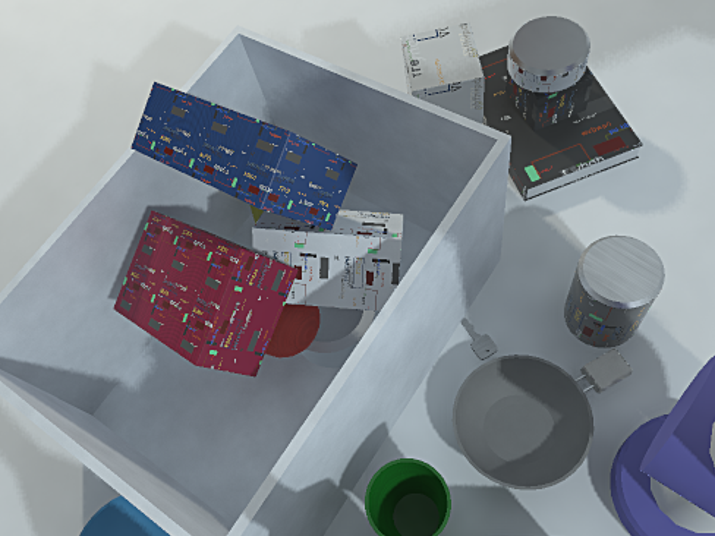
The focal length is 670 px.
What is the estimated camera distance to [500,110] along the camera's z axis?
0.81m

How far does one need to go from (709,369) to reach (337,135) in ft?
1.38

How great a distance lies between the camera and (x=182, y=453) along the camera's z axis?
0.70 metres

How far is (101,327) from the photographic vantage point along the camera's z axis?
68.0 centimetres

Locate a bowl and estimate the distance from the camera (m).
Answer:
(523,422), 0.660 m

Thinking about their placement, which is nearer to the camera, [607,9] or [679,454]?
[679,454]

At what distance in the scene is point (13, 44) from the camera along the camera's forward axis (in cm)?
104.1

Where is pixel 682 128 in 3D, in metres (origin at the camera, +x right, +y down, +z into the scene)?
(0.378, -0.163, 0.791)

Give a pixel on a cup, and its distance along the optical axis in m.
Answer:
(408, 503), 0.641 m

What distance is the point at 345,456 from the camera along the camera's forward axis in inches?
22.61

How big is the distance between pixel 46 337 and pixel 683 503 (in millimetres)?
571

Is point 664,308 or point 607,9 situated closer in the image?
point 664,308

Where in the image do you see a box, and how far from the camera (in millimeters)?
[204,295], 549 millimeters

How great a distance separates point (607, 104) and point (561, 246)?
0.610ft

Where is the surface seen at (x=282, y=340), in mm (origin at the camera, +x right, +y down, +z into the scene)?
(-71, 68, 624)

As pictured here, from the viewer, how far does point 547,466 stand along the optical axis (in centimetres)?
63.1

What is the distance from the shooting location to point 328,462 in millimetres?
540

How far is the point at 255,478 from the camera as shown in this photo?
675mm

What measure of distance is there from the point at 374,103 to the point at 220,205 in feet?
0.78

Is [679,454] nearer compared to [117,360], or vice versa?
[679,454]
